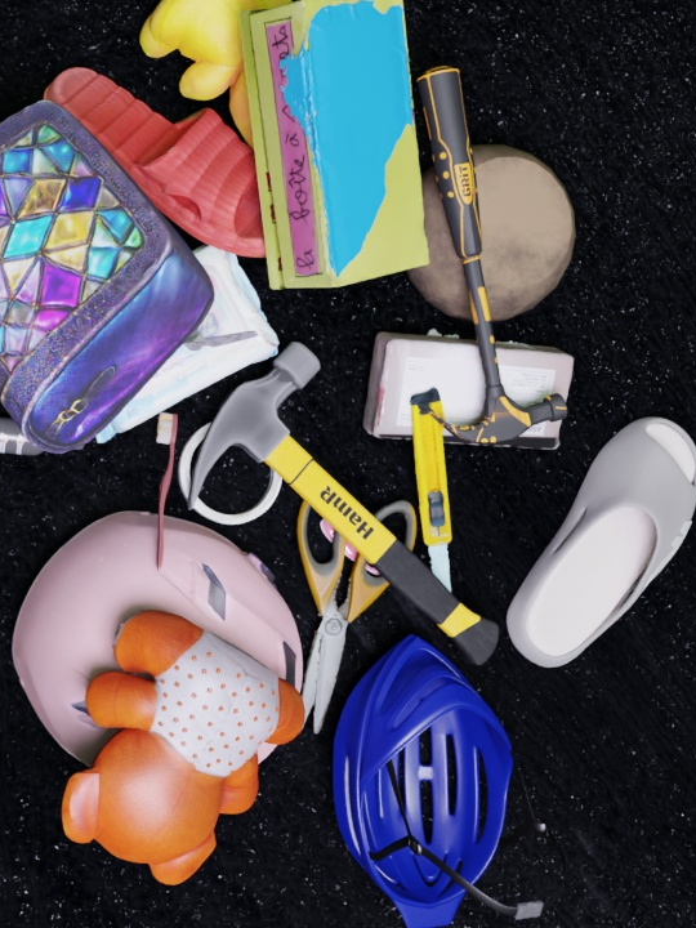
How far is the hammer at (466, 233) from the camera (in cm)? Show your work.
Opposite edges: (454, 67), (485, 446)
Real size parallel to the image plane ≈ 32.3 cm
Apparent size = √((485 - 454)² + (446 - 67)²) = 380 px
Focal length ≈ 1180 px
Distance from the camera = focal length · real size / apparent size = 1180 · 32.3 / 380 = 100.3 cm
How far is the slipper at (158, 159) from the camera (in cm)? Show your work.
Opposite edges: (70, 68), (264, 255)
Real size parallel to the image plane ≈ 22.5 cm
Apparent size = √((264 - 70)² + (255 - 68)²) = 269 px
Distance from the camera = focal length · real size / apparent size = 1180 · 22.5 / 269 = 98.7 cm
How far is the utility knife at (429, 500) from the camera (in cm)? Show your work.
Opposite edges: (434, 388), (446, 588)
Real size parallel to the image plane ≈ 17.9 cm
Apparent size = √((446 - 434)² + (588 - 388)²) = 200 px
Distance from the camera = focal length · real size / apparent size = 1180 · 17.9 / 200 = 105.6 cm
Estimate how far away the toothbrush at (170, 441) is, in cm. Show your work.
Opposite edges: (168, 412), (158, 568)
Real size parallel to the image plane ≈ 12.8 cm
Apparent size = √((168 - 158)² + (568 - 412)²) = 156 px
Distance from the camera = focal length · real size / apparent size = 1180 · 12.8 / 156 = 96.8 cm
